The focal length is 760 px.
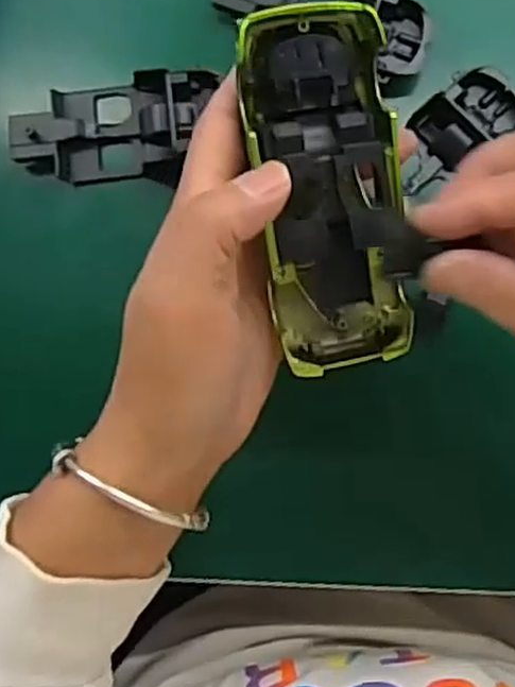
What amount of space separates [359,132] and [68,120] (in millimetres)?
147

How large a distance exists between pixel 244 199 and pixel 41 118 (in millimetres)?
155

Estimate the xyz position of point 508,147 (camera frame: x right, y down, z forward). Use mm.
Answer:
(80, -63, 227)

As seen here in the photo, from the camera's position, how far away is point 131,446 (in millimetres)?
265

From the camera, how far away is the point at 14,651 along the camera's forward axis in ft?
0.917

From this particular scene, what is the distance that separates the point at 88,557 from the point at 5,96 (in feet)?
0.767

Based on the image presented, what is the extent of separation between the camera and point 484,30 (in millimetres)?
348

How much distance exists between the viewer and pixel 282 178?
0.241 m

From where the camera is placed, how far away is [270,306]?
0.961 feet

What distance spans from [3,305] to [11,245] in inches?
1.22

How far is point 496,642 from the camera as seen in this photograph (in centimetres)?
39.1

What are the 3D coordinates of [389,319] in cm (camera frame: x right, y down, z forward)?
(5.3, -1.1, 30.0)

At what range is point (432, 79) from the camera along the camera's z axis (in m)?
0.355

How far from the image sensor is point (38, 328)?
0.429 meters

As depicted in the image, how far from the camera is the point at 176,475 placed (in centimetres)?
27.2

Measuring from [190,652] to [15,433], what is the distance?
5.62 inches

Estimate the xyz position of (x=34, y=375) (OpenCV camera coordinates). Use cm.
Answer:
(-11.6, 1.3, 43.1)
